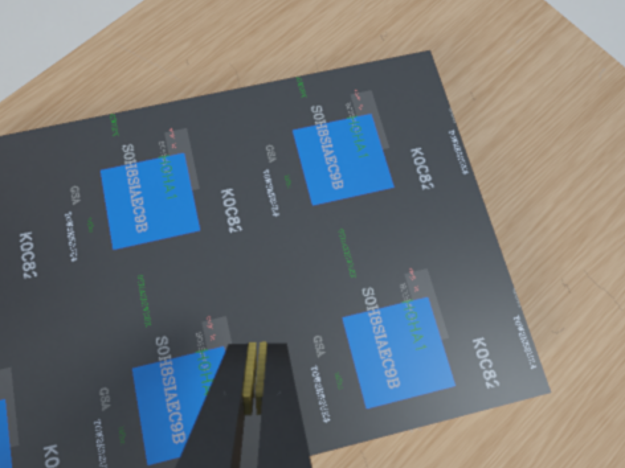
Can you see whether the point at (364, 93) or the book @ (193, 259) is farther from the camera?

point at (364, 93)

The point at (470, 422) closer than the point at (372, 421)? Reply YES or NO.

NO

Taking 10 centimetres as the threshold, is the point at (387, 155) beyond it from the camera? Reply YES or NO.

YES

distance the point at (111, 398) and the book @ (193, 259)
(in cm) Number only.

6.6

